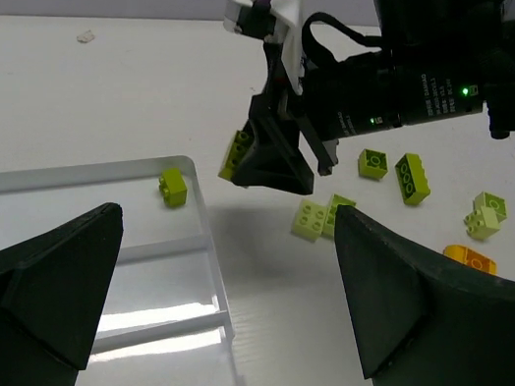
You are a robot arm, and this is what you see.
Seen from the wrist camera, is moving the green cube at (x=310, y=217) toward the tray at (x=163, y=348) a move to the right or to the left?
=> Left
Horizontal direction for moving the tray at (x=163, y=348) to the green brick at (x=410, y=173)? (left/right)
=> Right
is the tray at (x=163, y=348) down or up from the green brick at (x=410, y=173) in the photo? one word answer
=> Down
